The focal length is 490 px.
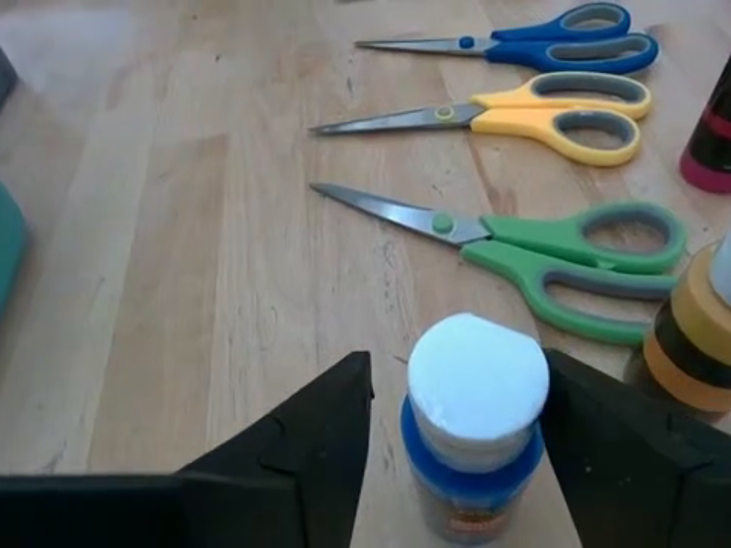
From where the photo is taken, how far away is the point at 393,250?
23.9 centimetres

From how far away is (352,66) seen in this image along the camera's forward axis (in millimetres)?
337

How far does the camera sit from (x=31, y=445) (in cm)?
20.9

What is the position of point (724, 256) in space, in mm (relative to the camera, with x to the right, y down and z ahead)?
(88, -4, 114)

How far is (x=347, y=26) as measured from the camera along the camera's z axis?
1.215 ft

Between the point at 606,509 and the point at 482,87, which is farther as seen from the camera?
the point at 482,87

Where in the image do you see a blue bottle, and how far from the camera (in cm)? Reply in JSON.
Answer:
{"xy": [475, 411], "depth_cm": 8.9}

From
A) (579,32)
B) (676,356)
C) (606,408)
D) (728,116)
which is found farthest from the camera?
(579,32)

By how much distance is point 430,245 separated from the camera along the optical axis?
0.236m

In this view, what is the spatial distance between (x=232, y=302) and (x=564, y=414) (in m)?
0.179

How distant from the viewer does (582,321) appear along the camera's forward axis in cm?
19.4

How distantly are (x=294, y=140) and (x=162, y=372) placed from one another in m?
0.153

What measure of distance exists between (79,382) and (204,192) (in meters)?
0.117

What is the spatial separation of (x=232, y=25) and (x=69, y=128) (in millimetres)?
146

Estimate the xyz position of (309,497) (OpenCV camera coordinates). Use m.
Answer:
(-0.007, 0.029, 0.064)

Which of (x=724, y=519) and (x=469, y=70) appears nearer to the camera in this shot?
(x=724, y=519)

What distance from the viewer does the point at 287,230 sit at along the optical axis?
257 millimetres

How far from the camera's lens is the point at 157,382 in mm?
217
